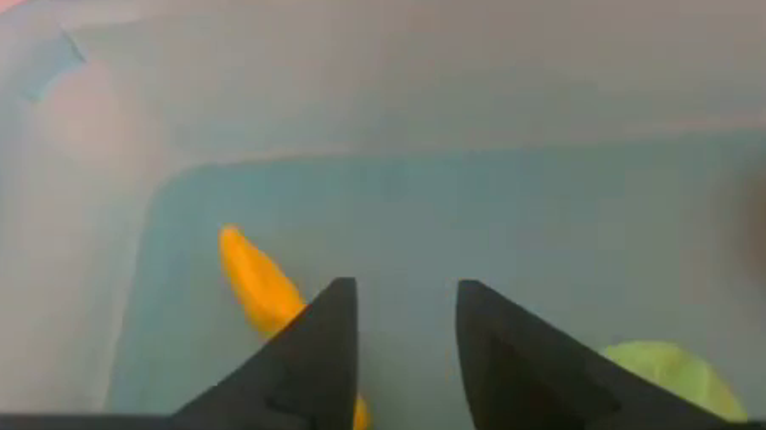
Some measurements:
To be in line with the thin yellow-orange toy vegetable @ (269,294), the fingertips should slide 3.3 cm left.
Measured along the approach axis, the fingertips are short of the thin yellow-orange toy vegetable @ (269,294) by 3.6 cm.
